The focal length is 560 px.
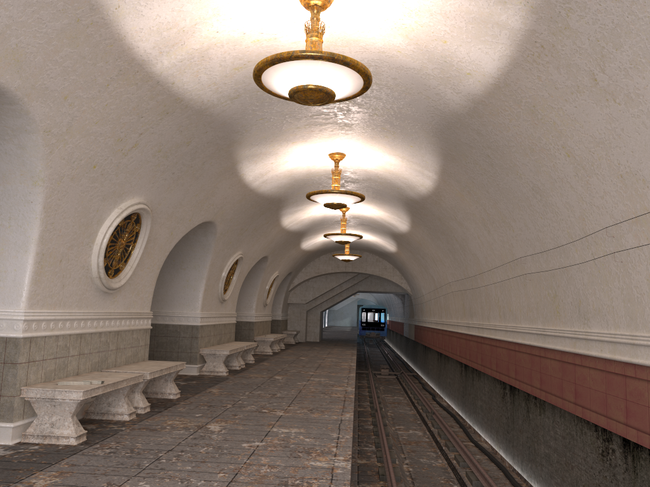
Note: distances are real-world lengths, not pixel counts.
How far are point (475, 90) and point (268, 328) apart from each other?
1543 cm

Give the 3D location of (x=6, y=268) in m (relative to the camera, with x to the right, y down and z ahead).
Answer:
(-3.04, 0.24, 5.38)

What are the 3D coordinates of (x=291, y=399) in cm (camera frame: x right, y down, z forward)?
(-50, 235, 844)

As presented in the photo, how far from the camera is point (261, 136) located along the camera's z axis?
26.4 ft

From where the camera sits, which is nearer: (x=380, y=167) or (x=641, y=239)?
(x=641, y=239)

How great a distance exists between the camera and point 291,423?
6.65 meters

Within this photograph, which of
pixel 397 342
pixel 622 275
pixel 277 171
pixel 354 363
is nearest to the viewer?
pixel 622 275

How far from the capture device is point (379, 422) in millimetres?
11200

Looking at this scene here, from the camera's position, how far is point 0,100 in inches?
170

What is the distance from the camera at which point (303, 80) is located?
4.52 meters

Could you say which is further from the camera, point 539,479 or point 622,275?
point 539,479

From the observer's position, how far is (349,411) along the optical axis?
24.9 feet

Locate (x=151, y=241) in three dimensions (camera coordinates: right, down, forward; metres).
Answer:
(-2.47, -0.02, 8.01)

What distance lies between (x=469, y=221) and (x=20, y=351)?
692 centimetres

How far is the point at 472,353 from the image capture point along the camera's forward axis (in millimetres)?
11873

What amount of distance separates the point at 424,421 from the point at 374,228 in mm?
6101

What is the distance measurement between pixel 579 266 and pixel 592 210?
2.92ft

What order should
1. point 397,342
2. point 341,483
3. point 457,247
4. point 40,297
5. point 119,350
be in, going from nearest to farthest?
point 341,483
point 40,297
point 119,350
point 457,247
point 397,342

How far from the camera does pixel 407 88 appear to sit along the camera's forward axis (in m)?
6.39

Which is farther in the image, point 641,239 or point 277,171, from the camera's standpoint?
point 277,171

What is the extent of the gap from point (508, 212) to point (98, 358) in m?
5.58

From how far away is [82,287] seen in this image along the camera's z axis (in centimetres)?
640

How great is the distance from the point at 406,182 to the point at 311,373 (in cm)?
473
